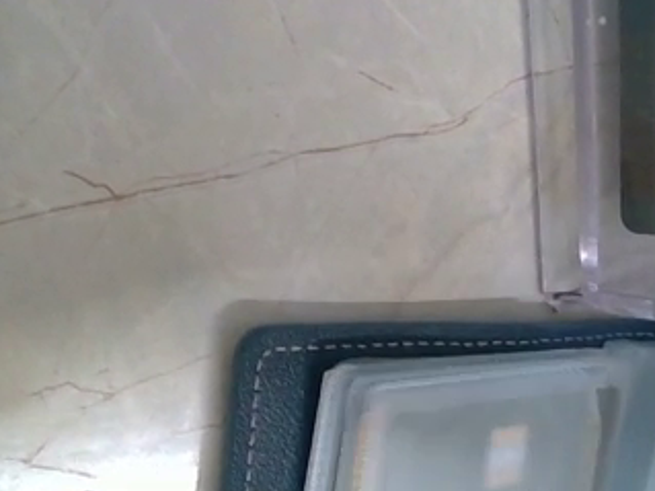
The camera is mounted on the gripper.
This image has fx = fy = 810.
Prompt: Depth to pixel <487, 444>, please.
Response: Its depth is about 14.2 cm.

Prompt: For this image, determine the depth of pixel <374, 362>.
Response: Its depth is about 13.1 cm.

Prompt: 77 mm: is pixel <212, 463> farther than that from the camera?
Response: Yes

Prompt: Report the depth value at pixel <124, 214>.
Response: Maybe 11.3 cm.

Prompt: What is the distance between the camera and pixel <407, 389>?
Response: 13.1 cm or so.

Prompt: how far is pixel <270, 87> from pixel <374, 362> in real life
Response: Estimated: 4.7 cm.

